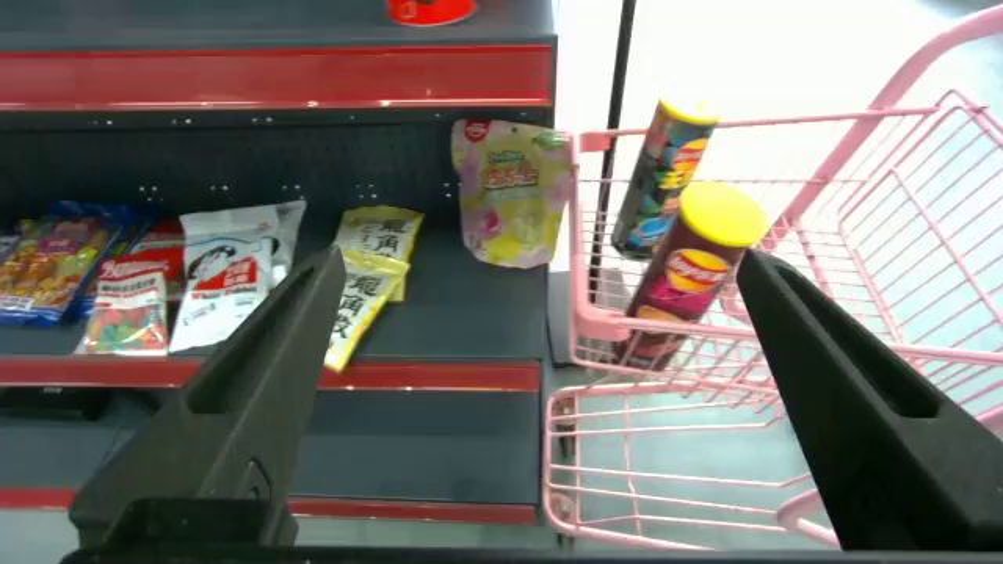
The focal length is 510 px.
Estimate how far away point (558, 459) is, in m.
1.05
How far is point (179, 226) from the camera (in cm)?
84.7
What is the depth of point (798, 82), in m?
2.11
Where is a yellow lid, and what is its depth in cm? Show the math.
Position in the image: (723, 213)
Edge pixels: (682, 194), (762, 234)
Size in the image = sqrt((762 - 682)^2 + (234 - 194)^2) = 89 px
Actual size ≈ 6.8 cm
Distance = focal length * actual size / size in the image = 510 * 6.8 / 89 = 39.0 cm
